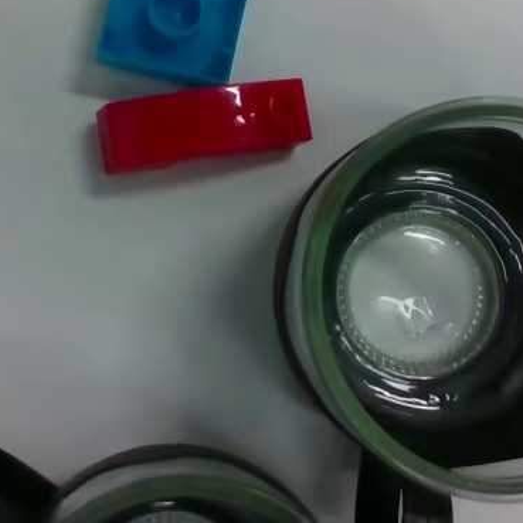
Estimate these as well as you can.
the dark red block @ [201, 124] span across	1.7 cm
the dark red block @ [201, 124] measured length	5.0 cm
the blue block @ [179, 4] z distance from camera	20.6 cm
